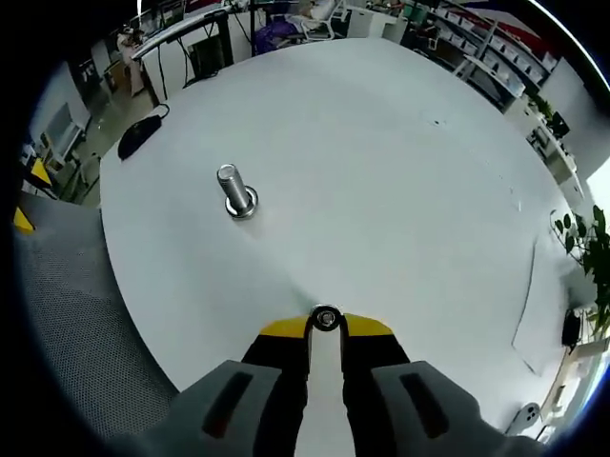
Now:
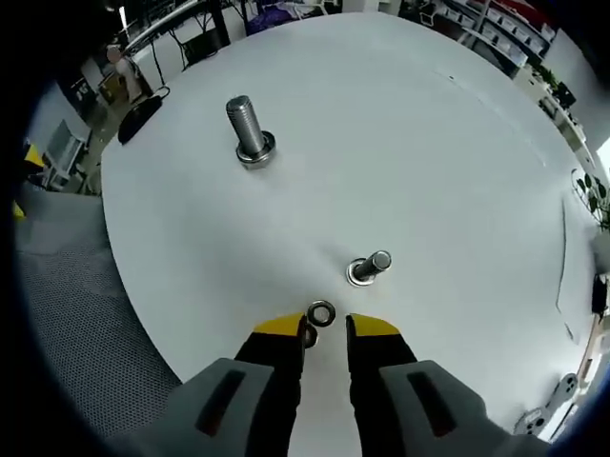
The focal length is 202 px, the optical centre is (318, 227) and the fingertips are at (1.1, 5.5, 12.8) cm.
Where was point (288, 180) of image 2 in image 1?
[268, 234]
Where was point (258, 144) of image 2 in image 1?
[244, 202]
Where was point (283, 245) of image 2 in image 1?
[262, 288]
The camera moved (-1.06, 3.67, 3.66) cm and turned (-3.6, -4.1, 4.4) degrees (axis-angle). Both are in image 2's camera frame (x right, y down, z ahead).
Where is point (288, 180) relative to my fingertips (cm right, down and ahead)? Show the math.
Same point in image 1: (268, 234)
Lens distortion: small
With the camera's turn undone = (268, 234) rotated by (3.6, 4.1, -4.4) degrees = (283, 225)
Disparity in y = 225 - 180 = 45 px
Pixels from centre = 225 - 227 = -2 px
Depth = (focal length * move down - pixels from centre * move ahead) / disparity = (202 * 3.67 - (-2) * 3.66) / 45 = (741.34 - (-7.32)) / 45 = 748.66 / 45 = 16.6 cm
Right of the camera = (x - centre x) * depth / focal length = (288 - 318) * 16.6 / 202 = -2.5 cm
Down from the camera = (y - centre y) * depth / focal length = (180 - 227) * 16.6 / 202 = -3.9 cm
From the fingertips = (right, down, depth) - fingertips = (-2.5, -3.9, 16.6) - (1.1, 5.5, 12.8) = (-3.6, -9.4, 3.8) cm
Between the fingers? no
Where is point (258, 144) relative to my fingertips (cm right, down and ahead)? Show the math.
Same point in image 1: (244, 202)
Lens distortion: too large to triangulate
Depth: about 14.9 cm
Right of the camera: about -4.8 cm
Down from the camera: about -6.8 cm
From the fingertips = (right, down, depth) - fingertips = (-4.8, -6.8, 14.9) - (1.1, 5.5, 12.8) = (-5.9, -12.3, 2.1) cm
Between the fingers? no
